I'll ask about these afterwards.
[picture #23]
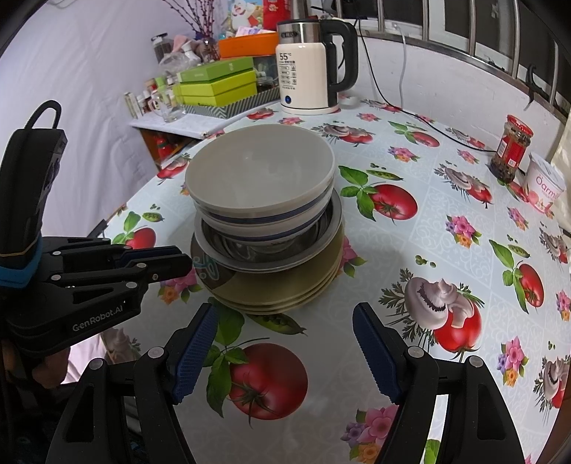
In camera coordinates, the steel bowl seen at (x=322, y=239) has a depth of 167 millimetres.
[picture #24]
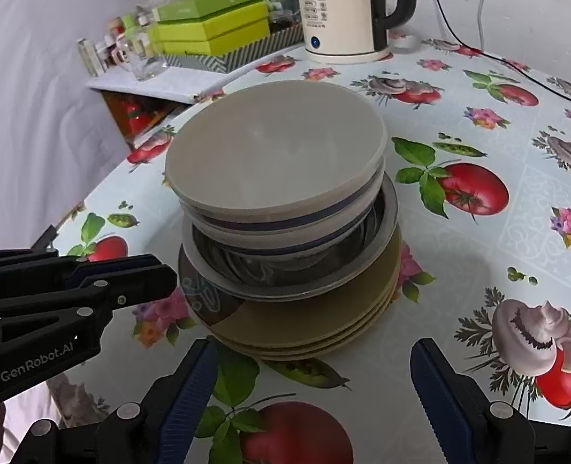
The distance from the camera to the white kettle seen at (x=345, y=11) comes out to 404 millimetres.
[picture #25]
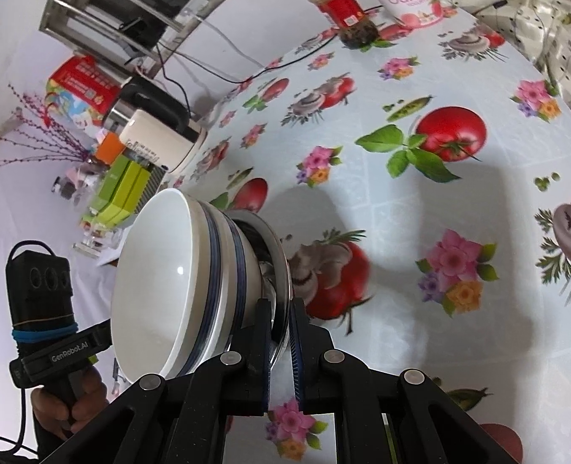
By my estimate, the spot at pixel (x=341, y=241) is 212 millimetres from the camera.
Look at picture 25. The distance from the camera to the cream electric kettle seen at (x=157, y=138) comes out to 499 millimetres.
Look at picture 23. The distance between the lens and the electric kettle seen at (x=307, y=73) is 400 millimetres.
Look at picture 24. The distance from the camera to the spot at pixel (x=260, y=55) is 557 millimetres.
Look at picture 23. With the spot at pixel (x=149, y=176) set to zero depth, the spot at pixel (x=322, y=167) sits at -887 millimetres.
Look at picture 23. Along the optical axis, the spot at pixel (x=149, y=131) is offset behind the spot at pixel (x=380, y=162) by 553 millimetres.
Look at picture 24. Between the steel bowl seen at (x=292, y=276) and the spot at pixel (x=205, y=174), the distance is 67 millimetres.
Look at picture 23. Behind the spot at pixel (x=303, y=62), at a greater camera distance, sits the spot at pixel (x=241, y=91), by 157 millimetres.
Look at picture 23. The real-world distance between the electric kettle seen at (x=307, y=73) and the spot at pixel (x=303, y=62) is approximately 27 millimetres.
